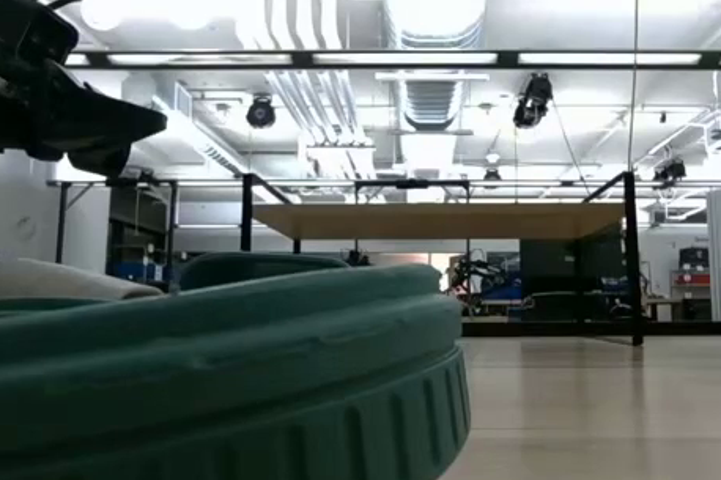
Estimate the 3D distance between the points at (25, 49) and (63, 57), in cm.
3.5
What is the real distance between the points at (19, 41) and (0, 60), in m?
0.021
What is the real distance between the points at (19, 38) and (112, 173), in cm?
12.4
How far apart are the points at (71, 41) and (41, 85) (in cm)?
8.2
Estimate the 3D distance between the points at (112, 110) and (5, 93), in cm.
6.1
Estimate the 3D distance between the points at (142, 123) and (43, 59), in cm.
9.9
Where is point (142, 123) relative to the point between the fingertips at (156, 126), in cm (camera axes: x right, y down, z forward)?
-0.7, -0.1, -0.6
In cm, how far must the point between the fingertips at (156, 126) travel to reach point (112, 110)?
3.0
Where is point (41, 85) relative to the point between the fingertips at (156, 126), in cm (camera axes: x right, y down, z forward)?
-6.1, -1.9, -3.6
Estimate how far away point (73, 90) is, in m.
0.367
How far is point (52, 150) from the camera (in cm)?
37.0
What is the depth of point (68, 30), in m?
0.404
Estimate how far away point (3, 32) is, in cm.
36.5
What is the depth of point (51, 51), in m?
0.398
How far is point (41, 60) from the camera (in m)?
0.394
